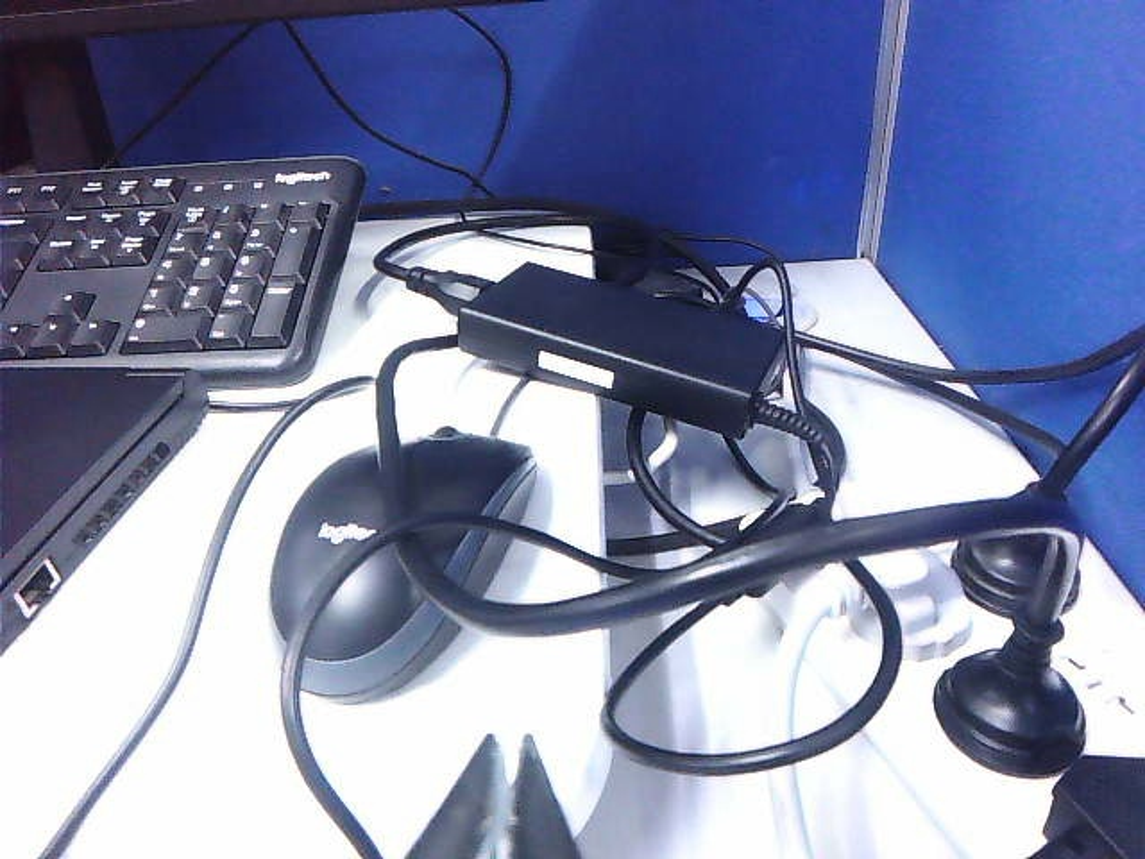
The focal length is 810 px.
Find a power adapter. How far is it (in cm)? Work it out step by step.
Pixel: (686, 362)
Edge pixels: (475, 297), (772, 387)
Apparent size = √((772 − 475)² + (387 − 297)²) = 310 px
Actual size ≈ 13.0 cm
Distance from the camera = focal length × actual size ÷ apparent size = 810 × 13.0 ÷ 310 = 34.0 cm
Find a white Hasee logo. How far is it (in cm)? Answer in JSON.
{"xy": [331, 532], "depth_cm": 21.4}
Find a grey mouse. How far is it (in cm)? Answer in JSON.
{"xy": [380, 634], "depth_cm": 20.1}
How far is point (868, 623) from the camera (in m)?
0.255
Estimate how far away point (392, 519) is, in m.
0.209
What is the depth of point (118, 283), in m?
0.385
